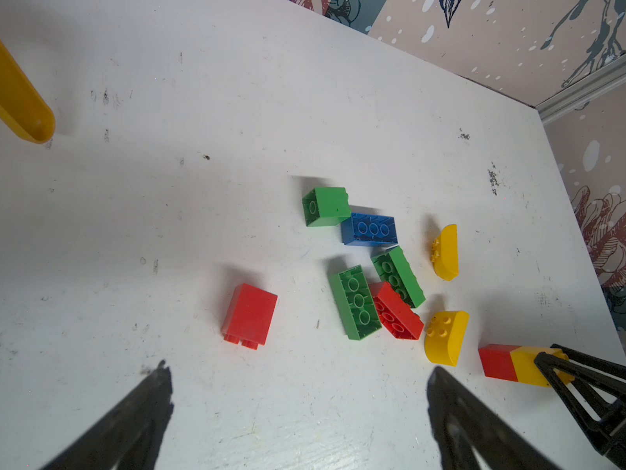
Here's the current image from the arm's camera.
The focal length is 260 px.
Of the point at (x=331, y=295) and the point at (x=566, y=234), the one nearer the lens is the point at (x=331, y=295).
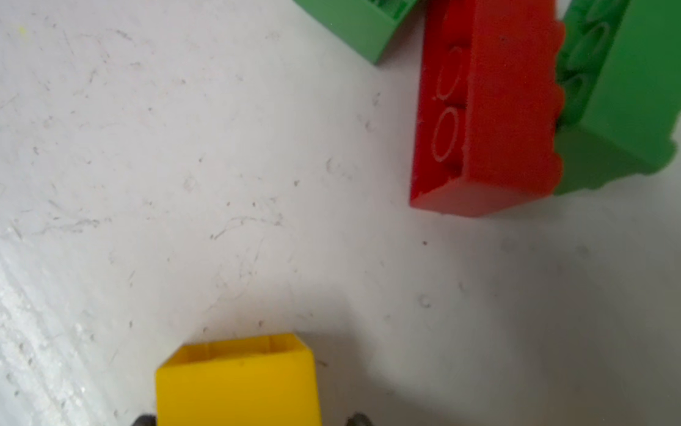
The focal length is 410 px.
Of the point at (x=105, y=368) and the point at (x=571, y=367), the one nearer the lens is the point at (x=105, y=368).
